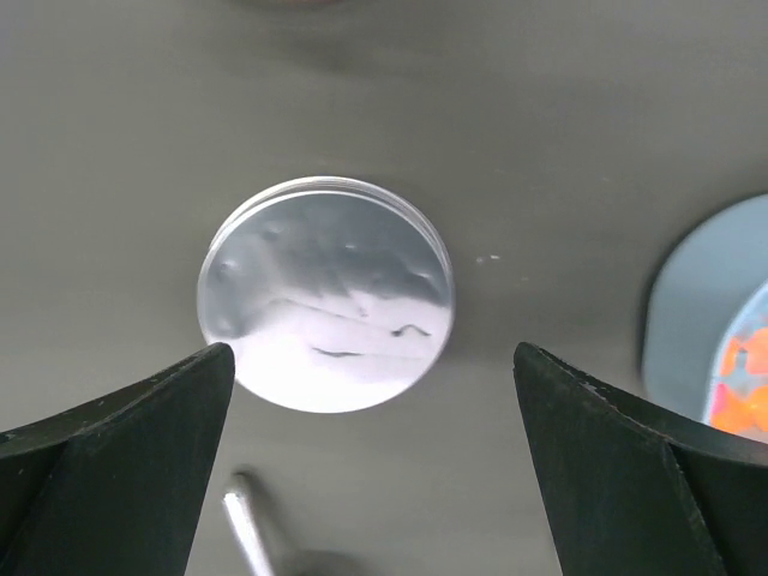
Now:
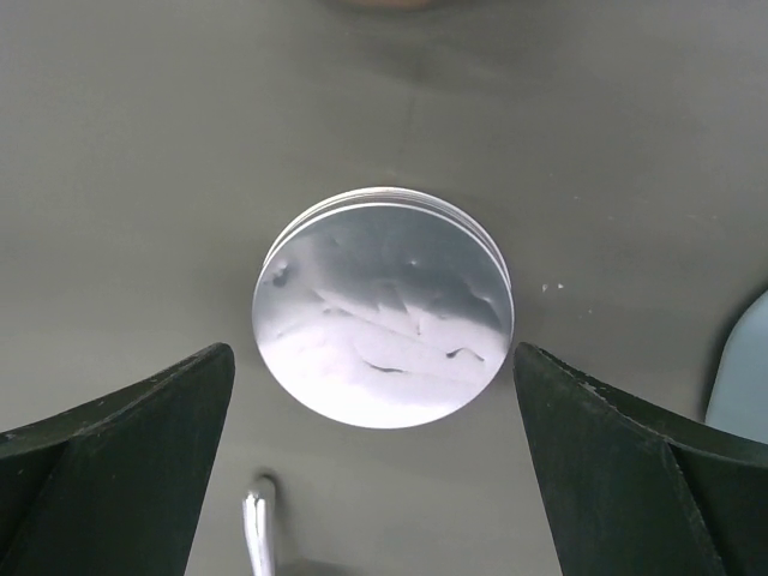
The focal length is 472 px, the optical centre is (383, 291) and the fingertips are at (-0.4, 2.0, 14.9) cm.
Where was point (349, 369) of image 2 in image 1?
[300, 357]
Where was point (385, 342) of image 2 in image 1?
[333, 327]
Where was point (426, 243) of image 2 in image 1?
[360, 226]
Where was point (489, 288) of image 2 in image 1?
[425, 265]
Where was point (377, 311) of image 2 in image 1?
[320, 297]
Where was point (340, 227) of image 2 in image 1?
[276, 218]
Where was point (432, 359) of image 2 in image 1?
[380, 339]
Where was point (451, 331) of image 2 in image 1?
[395, 310]
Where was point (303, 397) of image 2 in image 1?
[257, 389]
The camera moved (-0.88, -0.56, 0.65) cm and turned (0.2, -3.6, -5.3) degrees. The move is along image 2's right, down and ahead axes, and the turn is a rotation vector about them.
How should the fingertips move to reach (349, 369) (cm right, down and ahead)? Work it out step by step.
Match in image 1: (300, 357)
Lens distortion: small
With the camera's turn undone = (300, 357) rotated by (-0.2, 3.6, 5.3) degrees = (324, 352)
Disparity in x = 324 - 349 = -25 px
Pixels from centre = 324 - 383 = -59 px
Depth = (focal length * move right - pixels from centre * move ahead) / disparity = (472 * (-0.88) - (-59) * 0.65) / (-25) = (-415.36 - (-38.35)) / (-25) = -377.01 / (-25) = 15.1 cm
Right of the camera = (x - centre x) * depth / focal length = (349 - 383) * 15.1 / 472 = -1.1 cm
Down from the camera = (y - centre y) * depth / focal length = (369 - 291) * 15.1 / 472 = 2.5 cm
Offset = (right, down, depth) - fingertips = (-1.1, 2.5, 15.1) - (-0.4, 2.0, 14.9) = (-0.7, 0.5, 0.2) cm
If I closed now, would that point be between the fingertips? yes
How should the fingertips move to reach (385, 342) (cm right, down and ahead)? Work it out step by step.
Match in image 1: (333, 327)
Lens distortion: small
With the camera's turn undone = (333, 327) rotated by (-0.2, 3.6, 5.3) degrees = (360, 325)
Disparity in x = 360 - 385 = -25 px
Pixels from centre = 360 - 383 = -23 px
Depth = (focal length * move right - pixels from centre * move ahead) / disparity = (472 * (-0.88) - (-23) * 0.65) / (-25) = (-415.36 - (-14.95)) / (-25) = -400.41 / (-25) = 16.0 cm
Right of the camera = (x - centre x) * depth / focal length = (385 - 383) * 16.0 / 472 = 0.1 cm
Down from the camera = (y - centre y) * depth / focal length = (342 - 291) * 16.0 / 472 = 1.7 cm
Offset = (right, down, depth) - fingertips = (0.1, 1.7, 16.0) - (-0.4, 2.0, 14.9) = (0.5, -0.3, 1.1) cm
If I closed now, would that point be between the fingertips? maybe
